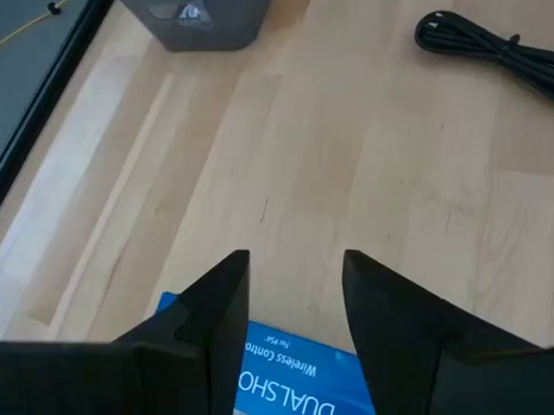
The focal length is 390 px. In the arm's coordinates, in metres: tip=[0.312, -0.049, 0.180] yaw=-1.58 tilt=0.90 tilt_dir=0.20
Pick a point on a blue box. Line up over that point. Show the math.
Blue box: pixel (289, 373)
Where the gripper would land: (331, 345)
Error right in the picture ≈ -0.025 m
Error up in the picture ≈ -0.014 m
Picture right, in the arm's axes = (cos(yaw), sin(yaw)) = (cos(-1.58), sin(-1.58)) = (-0.009, -1.000)
Picture up, in the arm's axes = (-sin(yaw), cos(yaw)) = (1.000, -0.009)
Move = error right * picture right + error up * picture up = -0.025 * (-0.009, -1.000) + (-0.014) * (1.000, -0.009) = (-0.014, 0.025) m
Goal = tip + move = (0.312, -0.049) + (-0.014, 0.025) = (0.298, -0.024) m
Length of the move = sqrt((-0.014)^2 + 0.025^2) = 0.029 m
Lined up to begin with (within 0.02 m)? 0.029 >= 0.02, so no
